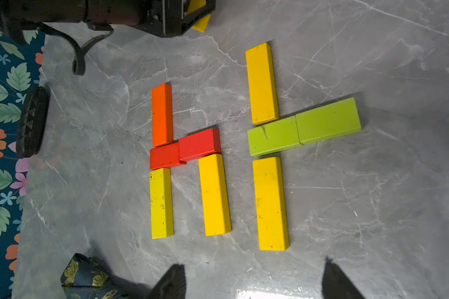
Input: fingertip offset to the green bar at (332, 120) in gripper frame? Reply in plain English.
Output: The fingertips will meet the green bar at (332, 120) after a gripper-frame move of 8 centimetres right, 0 centimetres up and 16 centimetres forward.
Input: What's the approach-axis offset to the yellow block at (211, 166) from the fingertips? Reply in plain English.
Output: The forward distance from the fingertips along the gripper's axis to the yellow block at (211, 166) is 19 centimetres.
Input: Relative to the hand, does the orange bar at (162, 106) fall on the left or right? Reply in plain English.
Output: For alignment with the orange bar at (162, 106), the direction of travel is left.
Input: The orange bar at (162, 106): how far in front of the fingers, along the direction the hand points? Reply in plain English.
Output: The remaining forward travel before the fingers are even with the orange bar at (162, 106) is 28 centimetres.
Input: how much left or right till im lined up with the yellow block at (211, 166)
Reply in plain English.
Output: To be in line with the yellow block at (211, 166), the fingertips should slide 4 centimetres left.
